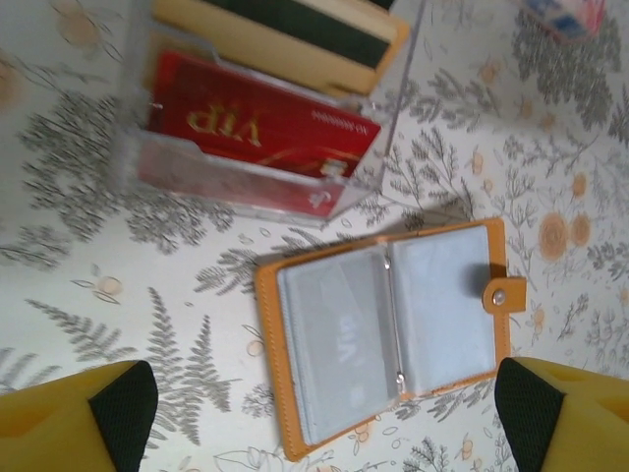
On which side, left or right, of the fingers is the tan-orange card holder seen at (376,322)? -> Right.
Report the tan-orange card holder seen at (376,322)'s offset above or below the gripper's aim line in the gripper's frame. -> 6.4 cm down.
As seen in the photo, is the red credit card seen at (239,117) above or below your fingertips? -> Above.
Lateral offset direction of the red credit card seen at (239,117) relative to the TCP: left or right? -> Left.
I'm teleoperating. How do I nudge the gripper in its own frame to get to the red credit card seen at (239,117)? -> 3.2 cm left; 4.9 cm up; 8.0 cm forward.
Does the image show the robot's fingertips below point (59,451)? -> No.
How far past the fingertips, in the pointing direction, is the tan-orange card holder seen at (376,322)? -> 10.2 cm.
